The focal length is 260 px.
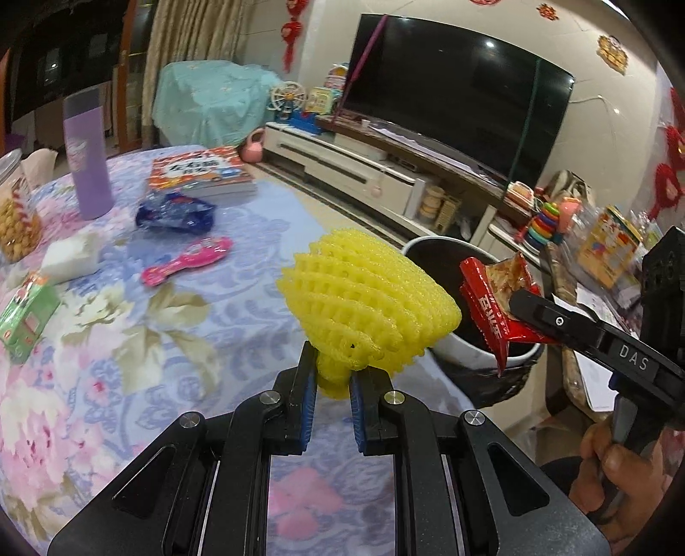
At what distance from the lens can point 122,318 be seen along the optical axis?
18.0 centimetres

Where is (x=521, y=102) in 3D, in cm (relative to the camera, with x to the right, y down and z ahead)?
(86.3, -80.7, 73.6)

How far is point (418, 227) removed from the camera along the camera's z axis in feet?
4.099

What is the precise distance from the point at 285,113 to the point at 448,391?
6.370ft

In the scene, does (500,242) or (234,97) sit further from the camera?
(234,97)

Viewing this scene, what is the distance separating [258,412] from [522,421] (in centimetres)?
62.3

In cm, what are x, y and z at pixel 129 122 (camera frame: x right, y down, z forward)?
(-186.9, -150.2, 158.9)

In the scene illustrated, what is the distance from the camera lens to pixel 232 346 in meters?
0.195

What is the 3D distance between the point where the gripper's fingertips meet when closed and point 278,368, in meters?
0.079

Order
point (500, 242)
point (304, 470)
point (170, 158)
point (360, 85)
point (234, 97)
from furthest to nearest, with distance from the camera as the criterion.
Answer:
point (234, 97) > point (360, 85) > point (500, 242) > point (170, 158) > point (304, 470)

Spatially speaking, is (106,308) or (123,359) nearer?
(123,359)

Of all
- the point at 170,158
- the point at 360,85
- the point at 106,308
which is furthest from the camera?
the point at 360,85

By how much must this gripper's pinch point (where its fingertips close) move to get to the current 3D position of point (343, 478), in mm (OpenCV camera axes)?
(10, 94, 8)

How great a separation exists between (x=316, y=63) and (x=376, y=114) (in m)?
0.821

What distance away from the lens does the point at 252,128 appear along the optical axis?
5.246 ft

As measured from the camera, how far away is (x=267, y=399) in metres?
0.079

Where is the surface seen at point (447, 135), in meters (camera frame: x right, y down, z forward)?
(0.595, -0.740, 1.091)

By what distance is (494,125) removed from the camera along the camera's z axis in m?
0.890

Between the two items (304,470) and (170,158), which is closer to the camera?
(304,470)

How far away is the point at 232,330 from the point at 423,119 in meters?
1.402

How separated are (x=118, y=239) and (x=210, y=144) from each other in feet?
5.080

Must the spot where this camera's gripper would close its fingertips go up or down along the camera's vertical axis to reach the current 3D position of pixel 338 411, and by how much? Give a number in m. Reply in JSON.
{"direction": "down", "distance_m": 0.059}

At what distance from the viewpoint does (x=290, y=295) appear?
0.116m

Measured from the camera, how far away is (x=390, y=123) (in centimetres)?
125.1

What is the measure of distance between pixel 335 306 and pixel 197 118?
1.822 metres

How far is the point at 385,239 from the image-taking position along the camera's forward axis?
1.312 meters

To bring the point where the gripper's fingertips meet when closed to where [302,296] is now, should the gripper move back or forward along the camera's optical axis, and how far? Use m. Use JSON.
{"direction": "back", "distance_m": 0.019}
